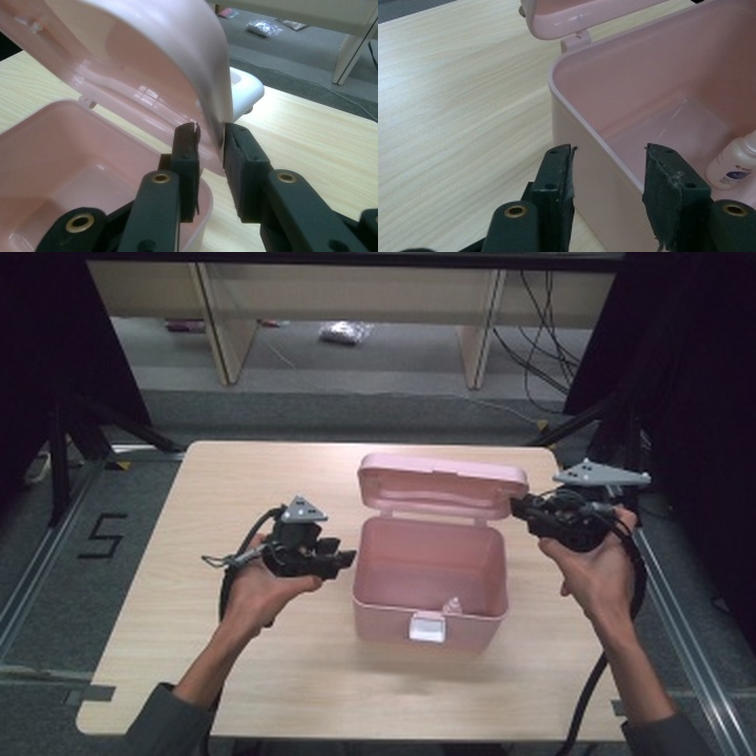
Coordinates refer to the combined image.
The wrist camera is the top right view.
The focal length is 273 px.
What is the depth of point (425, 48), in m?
0.335
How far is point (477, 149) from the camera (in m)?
0.268
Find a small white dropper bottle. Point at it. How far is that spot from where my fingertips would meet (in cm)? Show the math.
Where the fingertips would meet: pixel (611, 165), depth ≈ 11.4 cm
Small white dropper bottle: pixel (740, 158), depth ≈ 23.6 cm
Forward = object depth - fingertip depth = 23.6 - 11.4 = 12.2 cm
Right of the fingertips ≈ 12.4 cm
Down from the fingertips ≈ 0.3 cm
Total distance = √(forward² + right² + down²) = √(12.2² + 12.4² + 0.3²) = 17.4 cm
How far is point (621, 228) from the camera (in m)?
0.174
